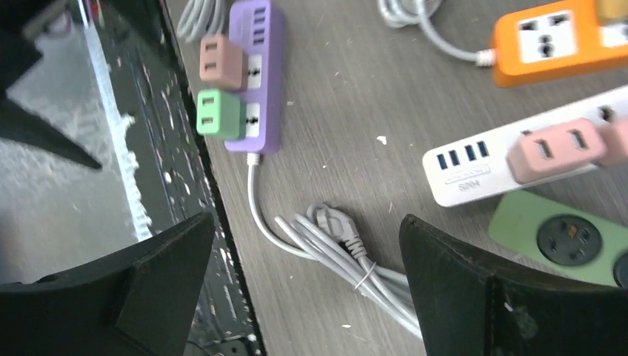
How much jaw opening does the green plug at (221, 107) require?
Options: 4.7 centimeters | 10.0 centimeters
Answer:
4.7 centimeters
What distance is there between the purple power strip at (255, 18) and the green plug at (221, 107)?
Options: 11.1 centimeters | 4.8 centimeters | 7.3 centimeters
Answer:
11.1 centimeters
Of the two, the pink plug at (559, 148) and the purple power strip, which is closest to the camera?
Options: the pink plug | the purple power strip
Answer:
the pink plug
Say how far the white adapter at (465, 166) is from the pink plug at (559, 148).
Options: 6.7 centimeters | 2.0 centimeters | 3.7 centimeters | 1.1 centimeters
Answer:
6.7 centimeters
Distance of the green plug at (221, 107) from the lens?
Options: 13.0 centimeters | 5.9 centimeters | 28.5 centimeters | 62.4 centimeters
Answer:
28.5 centimeters
